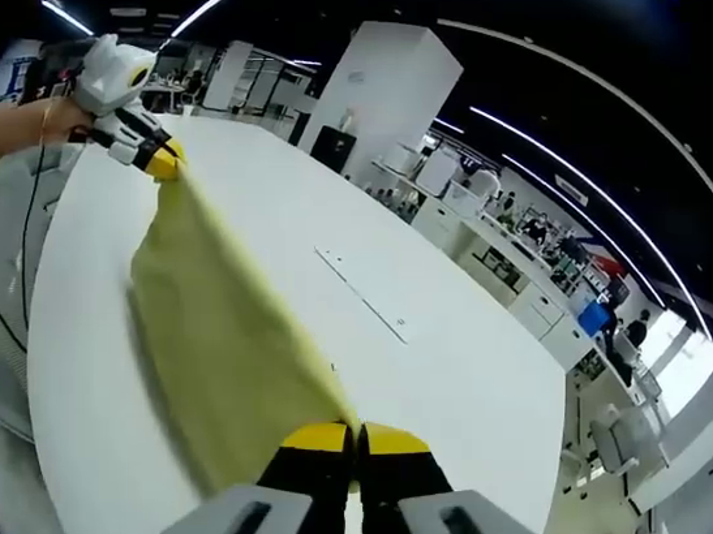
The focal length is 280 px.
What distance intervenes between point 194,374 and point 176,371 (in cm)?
3.0

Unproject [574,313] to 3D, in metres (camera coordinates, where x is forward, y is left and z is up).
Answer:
(1.845, -1.921, -0.349)

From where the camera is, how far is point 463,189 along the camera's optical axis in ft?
7.289

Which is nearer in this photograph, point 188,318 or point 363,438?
point 363,438

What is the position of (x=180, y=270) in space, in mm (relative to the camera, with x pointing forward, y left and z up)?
(194, 145, 1)

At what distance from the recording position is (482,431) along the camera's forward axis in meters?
0.352

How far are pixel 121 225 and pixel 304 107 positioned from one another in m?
3.513

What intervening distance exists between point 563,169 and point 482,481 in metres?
6.326

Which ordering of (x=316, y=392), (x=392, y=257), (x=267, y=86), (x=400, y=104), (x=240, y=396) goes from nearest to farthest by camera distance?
(x=316, y=392), (x=240, y=396), (x=392, y=257), (x=400, y=104), (x=267, y=86)

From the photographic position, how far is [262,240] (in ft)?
1.757

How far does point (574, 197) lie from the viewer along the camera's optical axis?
4508 millimetres

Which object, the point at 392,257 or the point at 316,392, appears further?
the point at 392,257

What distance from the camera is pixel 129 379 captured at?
0.653 feet

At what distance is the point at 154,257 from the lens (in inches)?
8.46

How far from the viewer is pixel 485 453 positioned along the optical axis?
12.36 inches

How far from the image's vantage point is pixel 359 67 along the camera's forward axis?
8.682 ft

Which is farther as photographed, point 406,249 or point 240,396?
point 406,249

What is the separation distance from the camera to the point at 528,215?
530.5 centimetres

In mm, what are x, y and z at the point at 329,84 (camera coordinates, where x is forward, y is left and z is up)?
(2906, 328, 2327)

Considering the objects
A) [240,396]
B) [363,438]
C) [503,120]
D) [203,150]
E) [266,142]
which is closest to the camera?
[363,438]

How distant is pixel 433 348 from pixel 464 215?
2101 millimetres

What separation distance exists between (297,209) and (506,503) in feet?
2.630

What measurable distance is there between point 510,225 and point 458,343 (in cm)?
527.2
